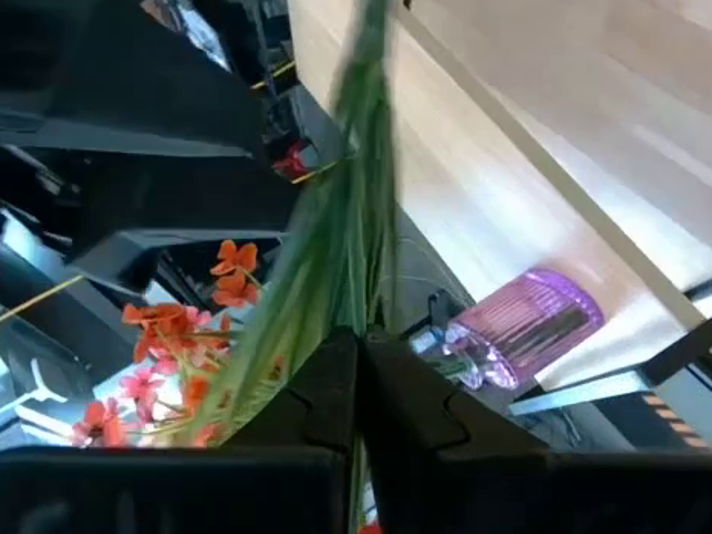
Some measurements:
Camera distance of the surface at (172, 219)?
The depth is 13.9 centimetres.
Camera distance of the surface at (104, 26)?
The depth is 8.3 centimetres.
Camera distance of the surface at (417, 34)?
The depth is 31.4 centimetres.
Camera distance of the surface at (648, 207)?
The depth is 43.3 centimetres.
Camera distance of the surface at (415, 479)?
The depth is 6.9 centimetres.
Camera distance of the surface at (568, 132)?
The depth is 46.3 centimetres.
